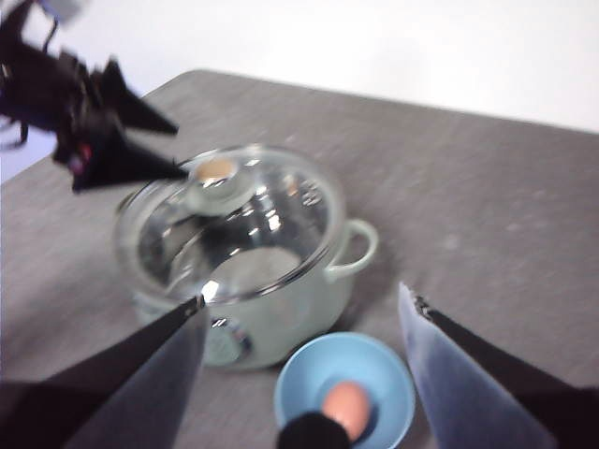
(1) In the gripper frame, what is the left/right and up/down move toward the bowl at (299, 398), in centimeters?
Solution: Shift 0.6 centimeters left and 22.9 centimeters down.
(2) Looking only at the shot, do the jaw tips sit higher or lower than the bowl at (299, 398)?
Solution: In the shot, the jaw tips appear higher than the bowl at (299, 398).
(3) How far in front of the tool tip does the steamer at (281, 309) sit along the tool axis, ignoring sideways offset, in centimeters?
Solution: 21.1 centimeters along the approach axis.
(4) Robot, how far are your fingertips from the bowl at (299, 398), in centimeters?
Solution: The gap is 30.4 centimeters.
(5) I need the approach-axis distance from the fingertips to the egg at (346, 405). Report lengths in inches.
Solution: Close to 7.0 inches.
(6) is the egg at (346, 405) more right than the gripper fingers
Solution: yes
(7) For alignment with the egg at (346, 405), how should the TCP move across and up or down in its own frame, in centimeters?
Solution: Move the gripper 3.6 centimeters right and 21.7 centimeters down.
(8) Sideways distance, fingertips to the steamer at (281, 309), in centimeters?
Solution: About 2.3 centimeters left, I think.
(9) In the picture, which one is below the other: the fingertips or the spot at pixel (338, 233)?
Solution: The fingertips appear below the spot at pixel (338, 233) in the picture.
